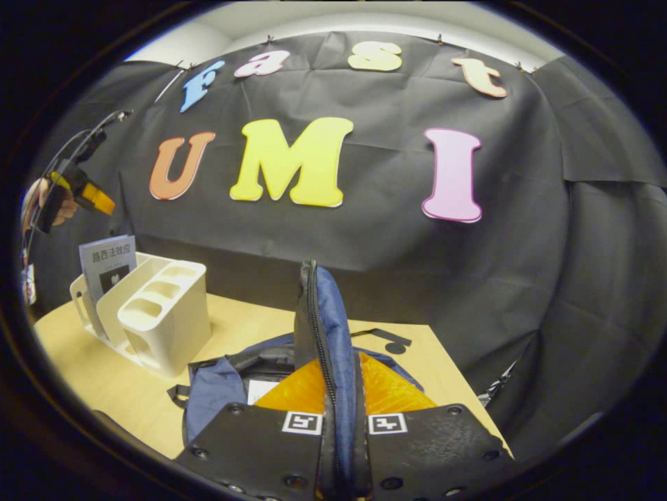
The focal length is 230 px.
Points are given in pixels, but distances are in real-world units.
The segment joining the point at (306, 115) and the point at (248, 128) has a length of 0.20 m.
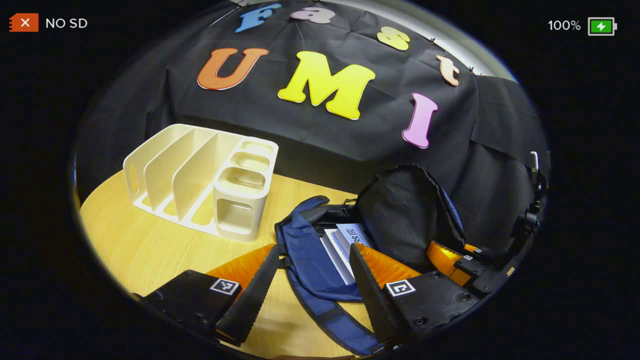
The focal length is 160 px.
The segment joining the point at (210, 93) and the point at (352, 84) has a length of 0.59 m.
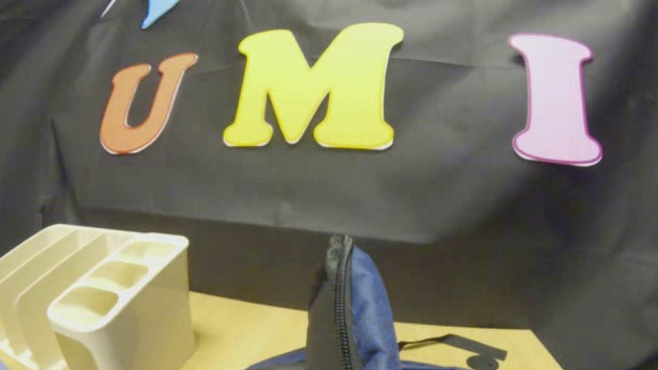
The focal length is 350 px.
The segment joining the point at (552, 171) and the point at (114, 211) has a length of 0.96 m.
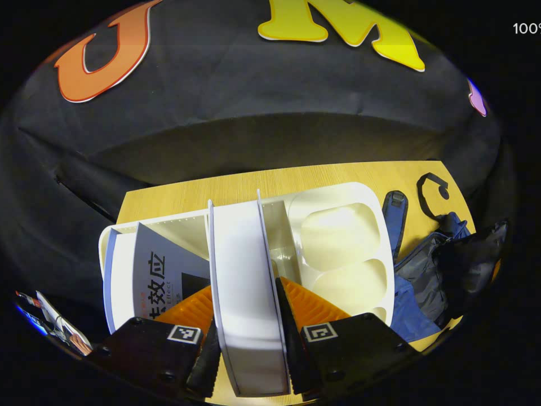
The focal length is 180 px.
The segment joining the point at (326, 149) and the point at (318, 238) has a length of 0.29 m.
